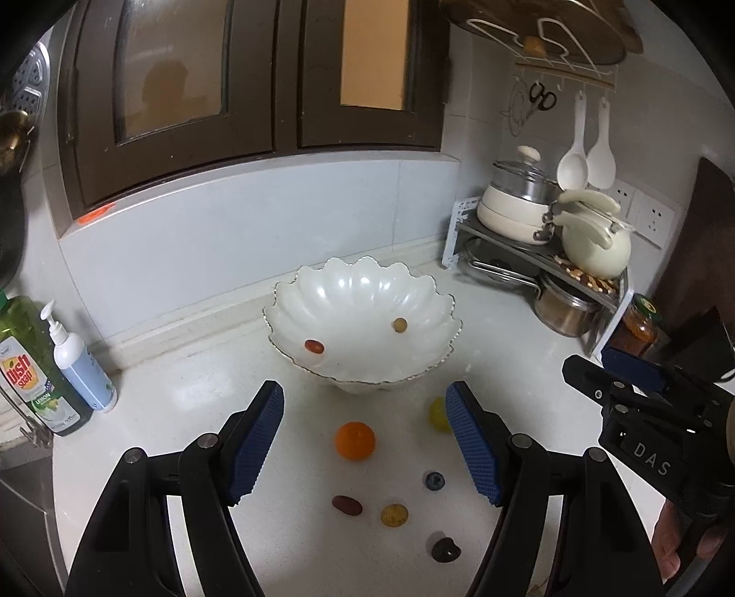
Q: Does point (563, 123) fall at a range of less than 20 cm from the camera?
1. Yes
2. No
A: 2
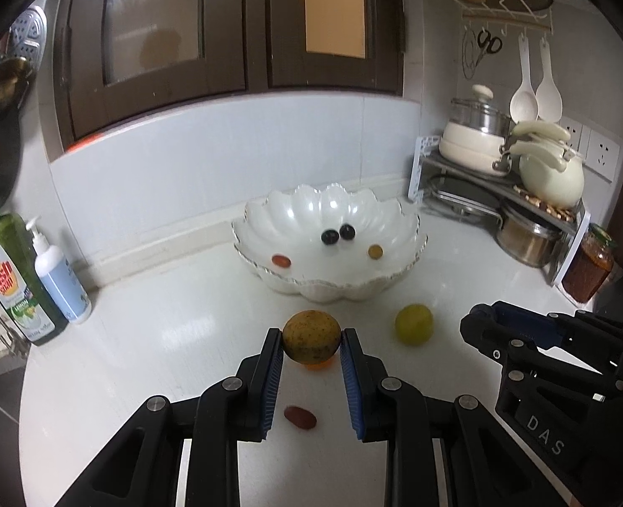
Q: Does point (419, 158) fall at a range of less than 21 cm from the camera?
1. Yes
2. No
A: 2
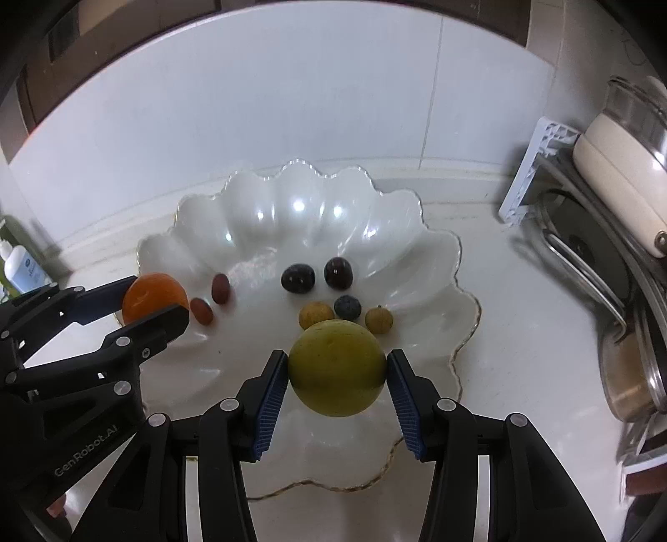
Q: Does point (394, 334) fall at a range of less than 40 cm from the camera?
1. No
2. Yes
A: 2
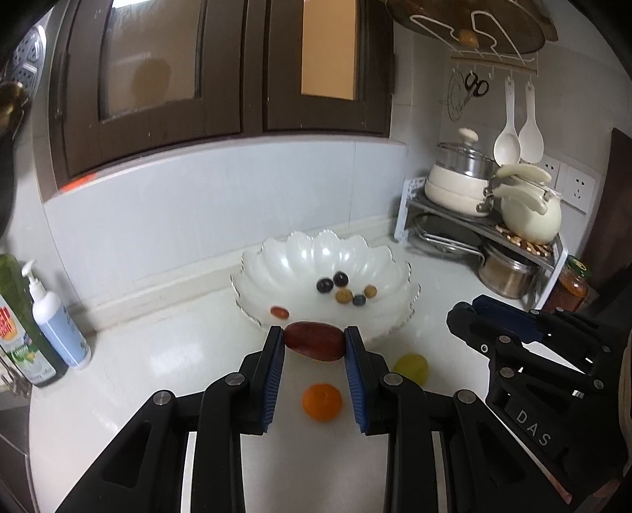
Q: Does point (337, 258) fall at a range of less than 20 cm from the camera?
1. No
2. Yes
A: 1
